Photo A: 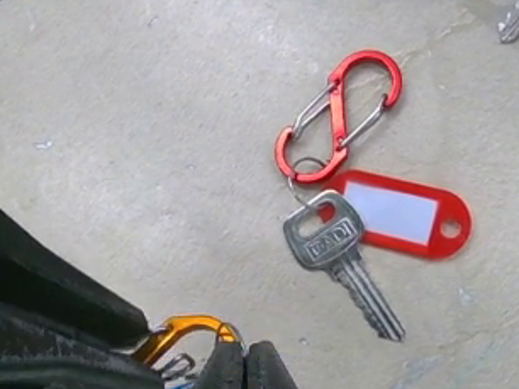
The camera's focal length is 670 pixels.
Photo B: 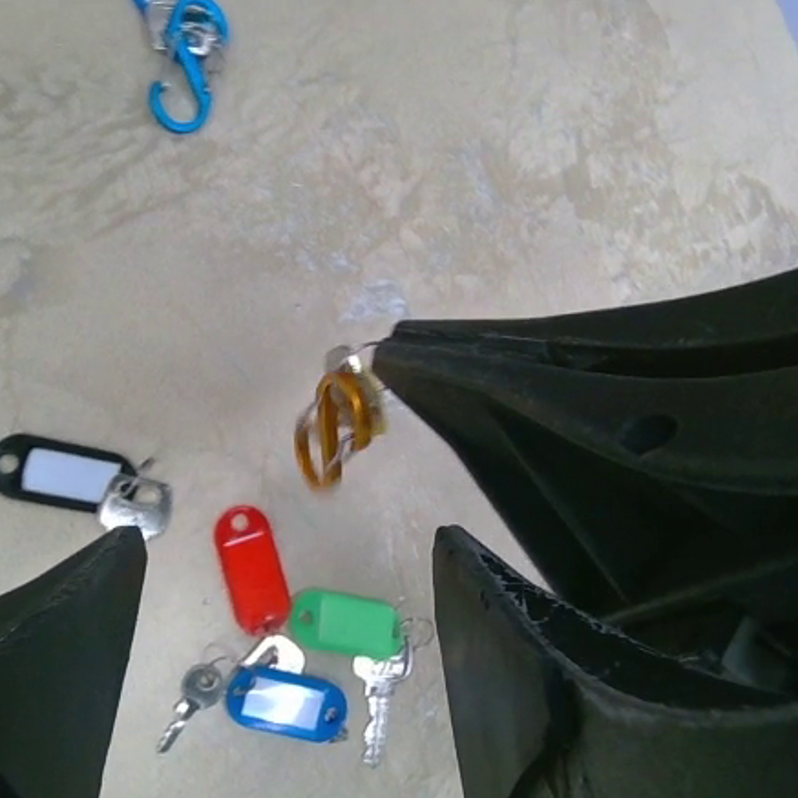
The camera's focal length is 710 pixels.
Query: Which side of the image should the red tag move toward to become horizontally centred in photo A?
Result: Left
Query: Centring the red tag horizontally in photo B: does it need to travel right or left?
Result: Right
